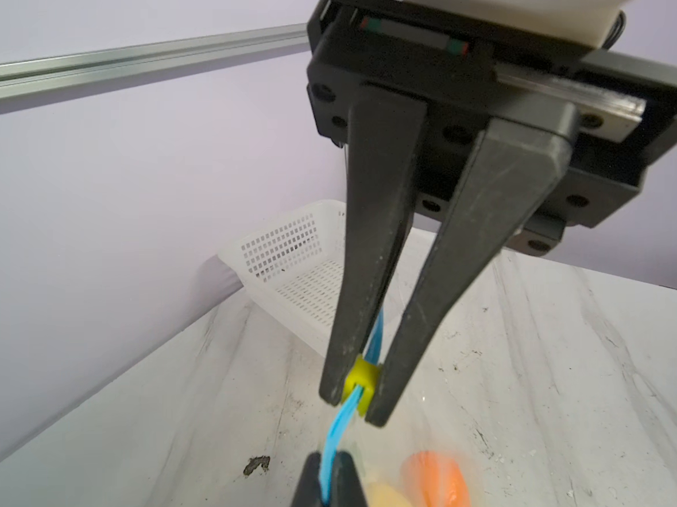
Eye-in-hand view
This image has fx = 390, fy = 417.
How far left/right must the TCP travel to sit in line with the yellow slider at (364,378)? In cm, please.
Close to 1.0 cm to the right.

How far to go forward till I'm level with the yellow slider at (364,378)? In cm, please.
It's 1.9 cm.

